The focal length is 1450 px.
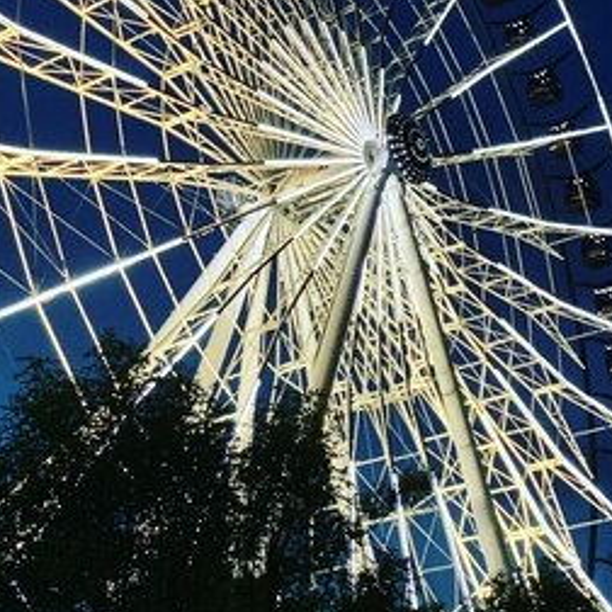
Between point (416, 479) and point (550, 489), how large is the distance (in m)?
6.49

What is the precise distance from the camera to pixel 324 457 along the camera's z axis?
580 inches

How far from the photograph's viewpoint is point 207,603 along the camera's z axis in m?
13.2

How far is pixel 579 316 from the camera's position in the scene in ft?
83.4

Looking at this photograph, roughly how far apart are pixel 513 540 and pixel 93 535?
39.3ft

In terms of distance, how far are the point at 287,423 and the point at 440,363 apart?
527cm

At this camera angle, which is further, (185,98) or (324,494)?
(185,98)

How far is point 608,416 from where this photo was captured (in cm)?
2611

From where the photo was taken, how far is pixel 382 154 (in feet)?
67.9

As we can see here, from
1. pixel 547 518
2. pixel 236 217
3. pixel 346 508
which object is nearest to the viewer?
pixel 346 508

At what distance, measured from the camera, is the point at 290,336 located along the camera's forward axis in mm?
22138

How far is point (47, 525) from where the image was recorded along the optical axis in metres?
13.4

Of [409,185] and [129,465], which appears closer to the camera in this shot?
[129,465]

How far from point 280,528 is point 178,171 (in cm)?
642

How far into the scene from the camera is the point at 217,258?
2045 cm

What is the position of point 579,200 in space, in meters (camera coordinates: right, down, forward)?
(6.10, -2.36, 32.40)

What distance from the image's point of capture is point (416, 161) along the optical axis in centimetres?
2160

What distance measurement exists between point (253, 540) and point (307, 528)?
818 mm

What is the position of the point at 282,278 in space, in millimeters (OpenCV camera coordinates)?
(-344, -424, 21683)

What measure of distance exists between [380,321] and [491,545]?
4473mm

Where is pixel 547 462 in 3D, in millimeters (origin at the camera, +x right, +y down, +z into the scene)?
(3938, 2526, 24113)

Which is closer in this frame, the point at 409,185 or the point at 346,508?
the point at 346,508

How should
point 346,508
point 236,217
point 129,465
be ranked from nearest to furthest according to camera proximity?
1. point 129,465
2. point 346,508
3. point 236,217
